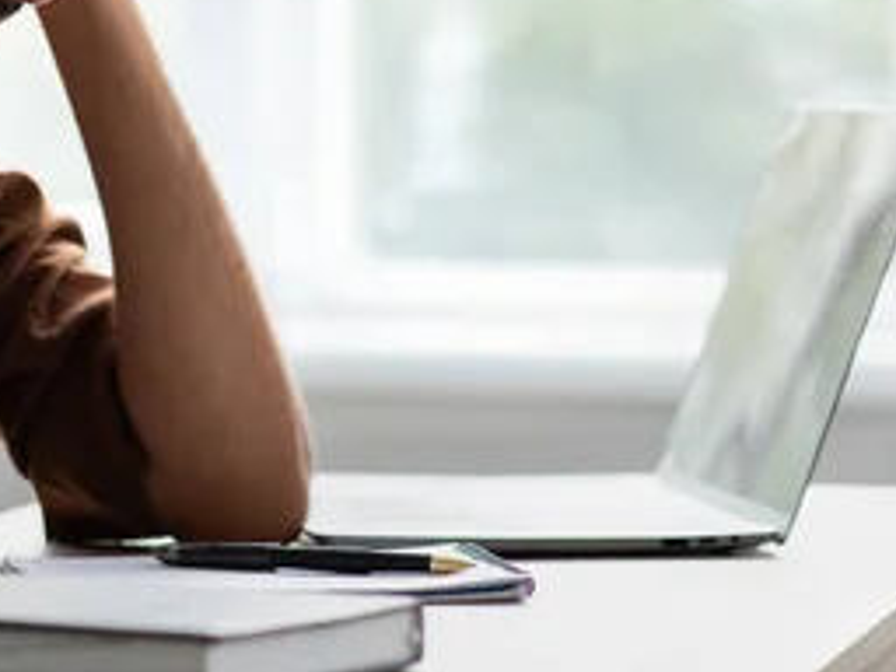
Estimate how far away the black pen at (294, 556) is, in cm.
197.8
